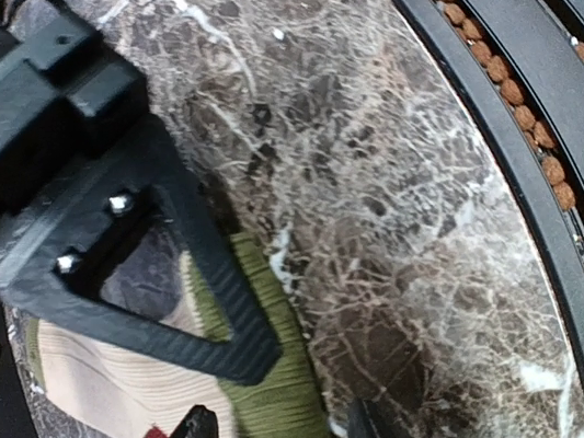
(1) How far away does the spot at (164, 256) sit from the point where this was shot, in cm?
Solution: 15.3 centimetres or so.
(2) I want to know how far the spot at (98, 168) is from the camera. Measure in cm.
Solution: Its depth is about 8.9 centimetres.
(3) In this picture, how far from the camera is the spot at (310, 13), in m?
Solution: The depth is 0.125 metres.
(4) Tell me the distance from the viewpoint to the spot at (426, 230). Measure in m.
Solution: I'd estimate 0.104 metres.
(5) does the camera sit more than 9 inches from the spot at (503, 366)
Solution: no
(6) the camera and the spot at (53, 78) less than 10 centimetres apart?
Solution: yes
